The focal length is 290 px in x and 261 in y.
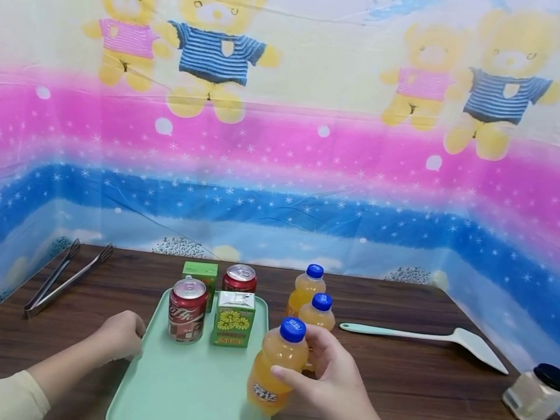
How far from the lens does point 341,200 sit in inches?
29.93

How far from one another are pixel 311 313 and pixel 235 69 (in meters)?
0.562

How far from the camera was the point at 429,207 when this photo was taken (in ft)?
2.549

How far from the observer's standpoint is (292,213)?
0.759 m

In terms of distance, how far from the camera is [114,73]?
0.573m

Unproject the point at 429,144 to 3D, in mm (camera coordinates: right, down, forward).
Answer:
(344, -168, 722)

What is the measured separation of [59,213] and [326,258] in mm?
706

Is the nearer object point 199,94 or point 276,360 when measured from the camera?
point 276,360

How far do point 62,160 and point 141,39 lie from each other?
1.156 ft

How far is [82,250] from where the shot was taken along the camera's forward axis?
671mm

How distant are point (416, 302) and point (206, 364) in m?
0.548

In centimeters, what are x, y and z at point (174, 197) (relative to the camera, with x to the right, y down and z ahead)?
(-26.0, -3.4, 69.7)

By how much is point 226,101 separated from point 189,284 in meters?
0.435

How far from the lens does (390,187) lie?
2.490ft

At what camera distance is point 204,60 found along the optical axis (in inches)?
23.74

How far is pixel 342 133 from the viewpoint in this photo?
0.712 meters

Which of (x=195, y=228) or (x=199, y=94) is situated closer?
(x=199, y=94)

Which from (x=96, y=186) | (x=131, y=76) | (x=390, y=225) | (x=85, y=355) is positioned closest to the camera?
(x=85, y=355)

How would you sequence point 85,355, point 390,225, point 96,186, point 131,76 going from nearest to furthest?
point 85,355 → point 131,76 → point 96,186 → point 390,225

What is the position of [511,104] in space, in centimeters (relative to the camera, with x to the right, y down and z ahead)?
(51.8, -26.4, 72.2)

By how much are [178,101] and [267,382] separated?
1.946ft

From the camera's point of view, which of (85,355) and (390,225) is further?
(390,225)

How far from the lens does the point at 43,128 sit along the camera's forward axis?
1.931 ft
